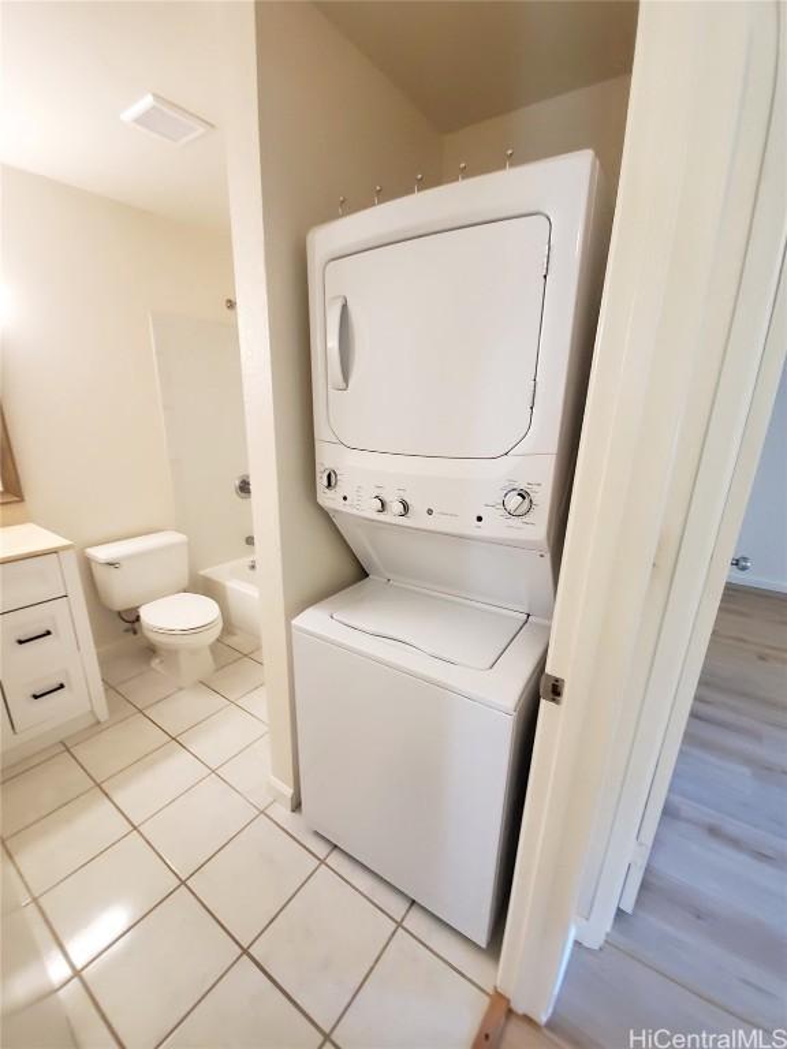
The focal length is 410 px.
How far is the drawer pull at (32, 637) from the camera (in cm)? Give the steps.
Edge pixels: (16, 642), (52, 632)
Real size ≈ 14.9 cm
Size in pixels = √((52 − 16)² + (642 − 632)²) = 37 px
Distance from the camera = focal length × real size ÷ size in pixels = 410 × 14.9 ÷ 37 = 165.1 cm
